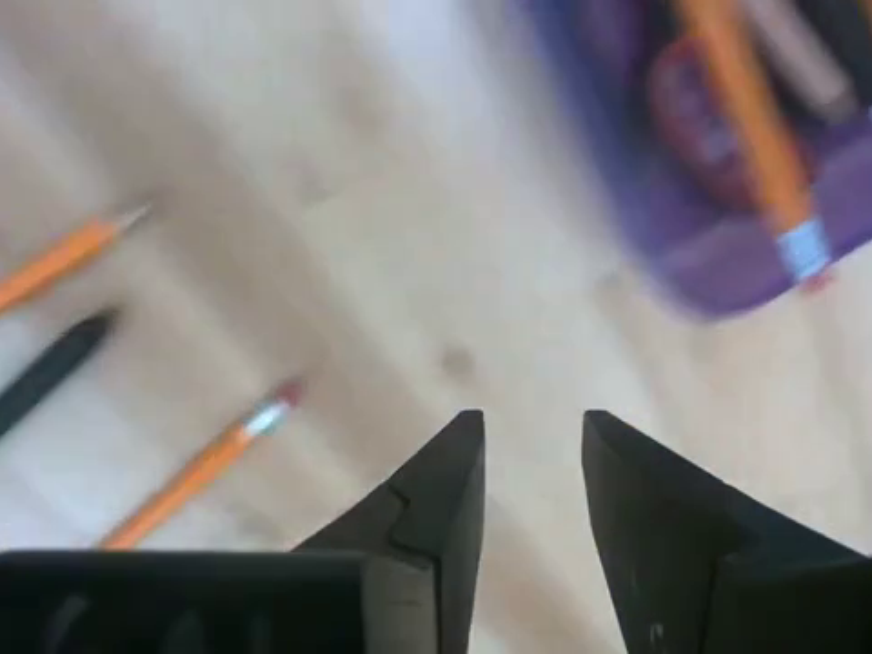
Measure how far the orange pencil near (79, 247) is from the gripper's fingertips.
5.7 inches
wrist view, how much up or down to line the jaws with the purple box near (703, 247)?
up: 0.5 inches
The gripper must shift which way to line up with the purple box, left or right?
right
How far must the jaws travel forward to reach the level of the purple box?
3.6 inches
